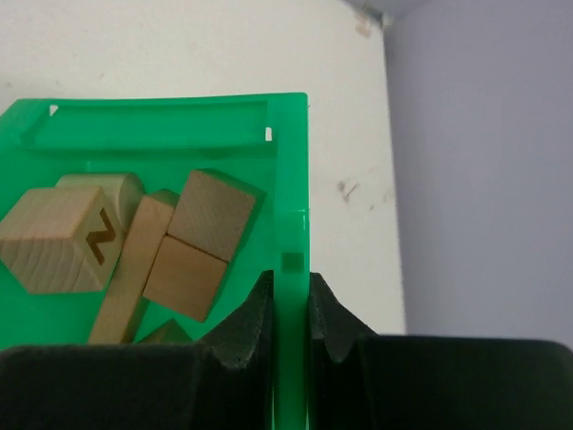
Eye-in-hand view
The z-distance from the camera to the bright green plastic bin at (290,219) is 4.6 inches.
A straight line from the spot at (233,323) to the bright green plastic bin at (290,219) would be 1.6 inches long.
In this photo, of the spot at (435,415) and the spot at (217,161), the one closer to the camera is the spot at (435,415).
